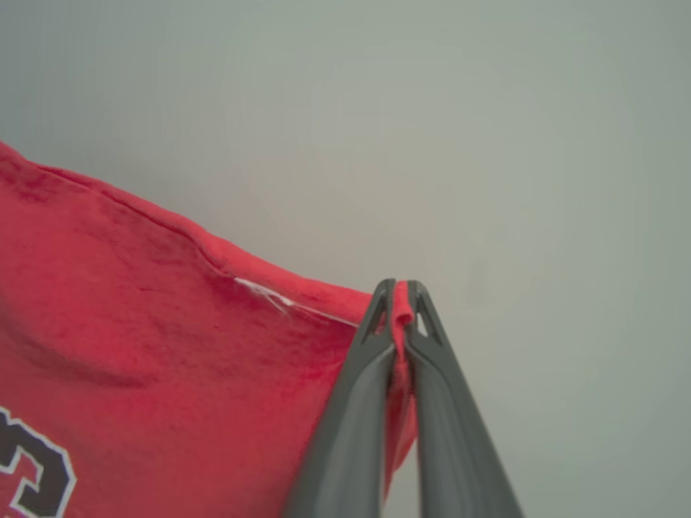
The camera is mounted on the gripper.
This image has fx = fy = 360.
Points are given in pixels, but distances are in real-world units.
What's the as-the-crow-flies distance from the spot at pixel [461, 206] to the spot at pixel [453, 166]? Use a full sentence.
As the crow flies, the spot at pixel [461, 206] to the spot at pixel [453, 166] is 2.8 cm.
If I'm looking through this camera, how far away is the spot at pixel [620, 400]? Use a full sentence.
Along the camera's viewing axis, the spot at pixel [620, 400] is 24.8 cm out.
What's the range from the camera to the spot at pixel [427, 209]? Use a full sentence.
The spot at pixel [427, 209] has a depth from the camera of 25.0 cm.
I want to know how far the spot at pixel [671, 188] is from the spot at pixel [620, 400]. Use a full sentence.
Taking depth into account, the spot at pixel [671, 188] and the spot at pixel [620, 400] are 16.3 cm apart.
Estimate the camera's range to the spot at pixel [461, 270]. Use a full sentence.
The estimated depth of the spot at pixel [461, 270] from the camera is 25.3 cm.
